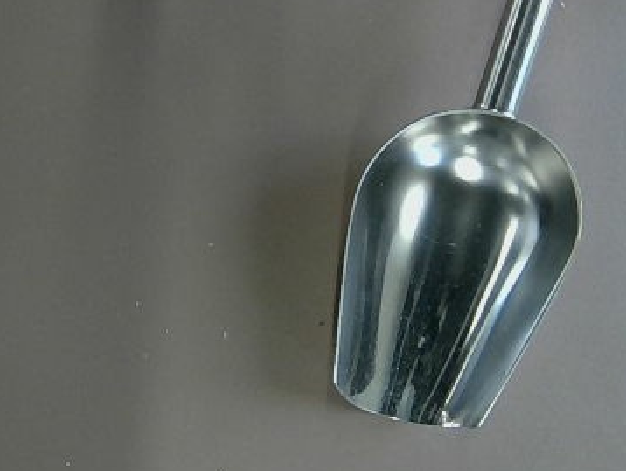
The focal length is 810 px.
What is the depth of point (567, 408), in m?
0.38
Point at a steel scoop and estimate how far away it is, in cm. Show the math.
Position in the image: (467, 205)
Opposite edges: (407, 128), (580, 197)
Span in pixels = √((580 - 407)² + (197 - 128)²) = 186 px
True span ≈ 7.8 cm
Depth = focal length × true span / span in pixels = 810 × 7.8 / 186 = 34.0 cm
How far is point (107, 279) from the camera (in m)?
0.38
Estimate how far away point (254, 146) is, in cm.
38.2
